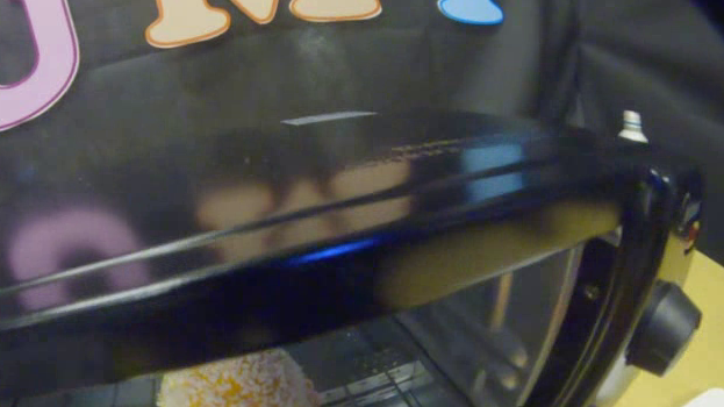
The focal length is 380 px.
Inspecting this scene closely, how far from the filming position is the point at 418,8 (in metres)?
0.557

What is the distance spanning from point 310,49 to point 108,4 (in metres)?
0.301

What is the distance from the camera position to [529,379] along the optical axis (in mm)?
120

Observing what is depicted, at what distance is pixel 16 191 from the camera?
0.398m

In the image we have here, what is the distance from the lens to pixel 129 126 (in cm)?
44.8

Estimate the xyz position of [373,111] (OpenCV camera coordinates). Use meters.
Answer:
(0.024, -0.163, 0.576)

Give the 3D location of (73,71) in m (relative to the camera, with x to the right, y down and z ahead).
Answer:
(-0.372, -0.241, 0.394)

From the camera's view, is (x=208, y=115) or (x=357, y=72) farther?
(x=357, y=72)

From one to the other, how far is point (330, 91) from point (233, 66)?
0.144 m

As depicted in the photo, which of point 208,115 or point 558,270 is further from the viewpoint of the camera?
point 208,115

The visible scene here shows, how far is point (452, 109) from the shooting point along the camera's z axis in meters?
0.628

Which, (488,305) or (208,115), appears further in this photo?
(208,115)

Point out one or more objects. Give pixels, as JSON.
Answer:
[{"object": "wire rack", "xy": [394, 379]}, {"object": "glossy black toaster oven", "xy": [243, 245]}]

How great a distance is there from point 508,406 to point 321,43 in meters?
0.539

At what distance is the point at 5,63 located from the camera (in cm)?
34.2

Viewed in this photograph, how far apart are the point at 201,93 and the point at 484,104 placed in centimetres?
47.1

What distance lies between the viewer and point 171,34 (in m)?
0.432

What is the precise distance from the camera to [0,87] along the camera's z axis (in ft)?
1.146
